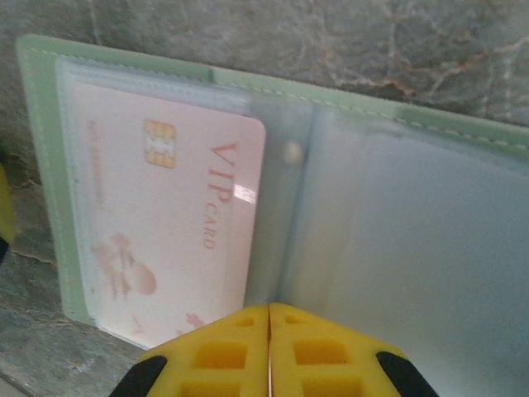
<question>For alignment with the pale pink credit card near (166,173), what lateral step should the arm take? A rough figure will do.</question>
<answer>left 1 inch</answer>
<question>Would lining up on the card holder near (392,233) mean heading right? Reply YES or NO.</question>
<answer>YES</answer>
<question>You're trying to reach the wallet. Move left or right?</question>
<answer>left</answer>
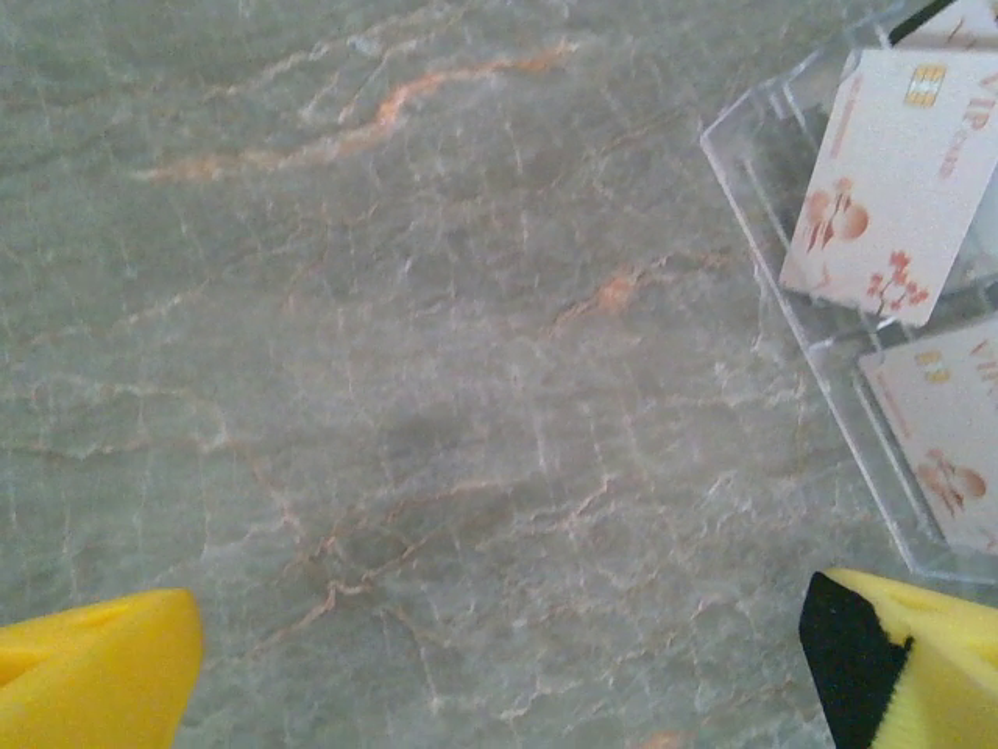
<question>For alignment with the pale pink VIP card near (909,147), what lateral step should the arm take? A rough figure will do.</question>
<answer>right 5 inches</answer>
